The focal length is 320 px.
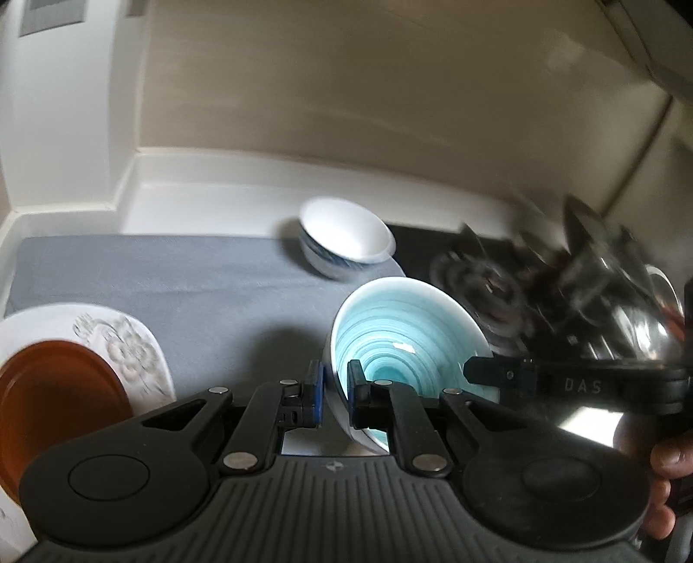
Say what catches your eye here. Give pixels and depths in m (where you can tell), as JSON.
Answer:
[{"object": "brown plate", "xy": [56, 403]}, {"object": "white patterned plate", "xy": [130, 355], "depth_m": 0.216}, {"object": "turquoise spiral bowl", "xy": [407, 329], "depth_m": 0.210}, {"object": "steel pot", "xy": [628, 303]}, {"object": "grey mat", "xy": [195, 277], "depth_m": 0.327}]

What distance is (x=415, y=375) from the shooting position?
21.3 cm

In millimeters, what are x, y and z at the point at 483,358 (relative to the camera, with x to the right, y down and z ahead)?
(86, 41, 178)

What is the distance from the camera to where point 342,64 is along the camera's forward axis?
389mm

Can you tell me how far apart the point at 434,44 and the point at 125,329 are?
0.562 metres

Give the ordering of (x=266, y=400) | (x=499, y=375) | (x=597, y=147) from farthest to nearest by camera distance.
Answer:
(x=597, y=147), (x=499, y=375), (x=266, y=400)

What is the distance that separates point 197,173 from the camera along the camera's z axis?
17.14 inches

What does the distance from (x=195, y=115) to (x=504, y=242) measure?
0.670m

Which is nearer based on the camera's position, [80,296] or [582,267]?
[80,296]

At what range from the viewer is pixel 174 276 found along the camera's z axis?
0.317 m

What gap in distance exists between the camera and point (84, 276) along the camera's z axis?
0.262m

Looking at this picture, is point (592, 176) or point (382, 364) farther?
point (592, 176)

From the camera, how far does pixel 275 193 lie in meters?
0.498

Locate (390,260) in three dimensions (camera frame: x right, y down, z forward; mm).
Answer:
(69, -40, 444)

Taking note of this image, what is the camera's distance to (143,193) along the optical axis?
398 mm

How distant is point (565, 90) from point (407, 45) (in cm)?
44.8

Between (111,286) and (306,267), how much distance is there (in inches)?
9.09

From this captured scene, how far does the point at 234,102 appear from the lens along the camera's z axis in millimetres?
386
